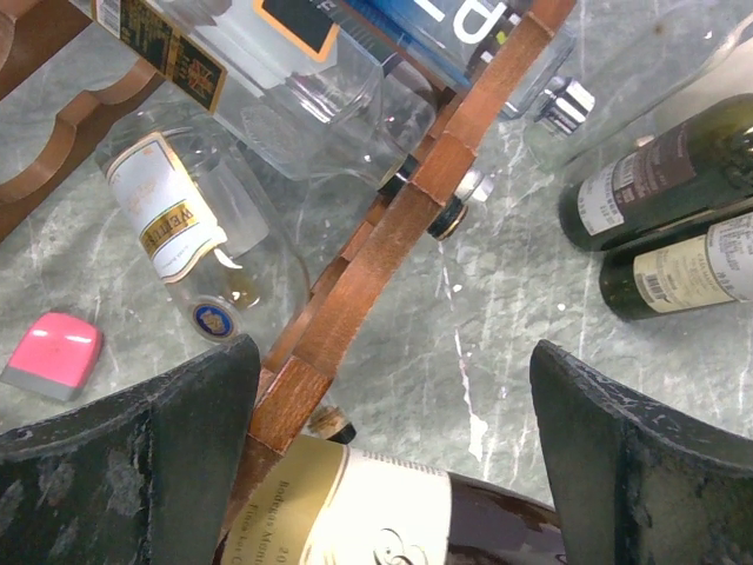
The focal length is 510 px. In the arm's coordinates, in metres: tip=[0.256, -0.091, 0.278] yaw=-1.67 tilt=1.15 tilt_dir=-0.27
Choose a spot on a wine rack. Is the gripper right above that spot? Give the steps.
Wine rack: pixel (387, 254)
Where the gripper would land: (282, 382)
Offset right in the picture ≈ 0.005 m
Offset up in the picture ≈ 0.036 m
Picture right, in the arm's axes = (cos(yaw), sin(yaw)) = (cos(-1.67), sin(-1.67)) = (-0.099, -0.995)
Picture up, in the arm's axes = (-sin(yaw), cos(yaw)) = (0.995, -0.099)
Move = offset right × picture right + offset up × picture up = 0.005 × (-0.099, -0.995) + 0.036 × (0.995, -0.099) = (0.035, -0.009) m
Target = tip + move = (0.256, -0.091) + (0.035, -0.009) = (0.291, -0.100) m
Length of the move = √(0.035² + (-0.009)²) = 0.036 m
Lined up (within 0.02 m)? 0.036 ≥ 0.02, so no
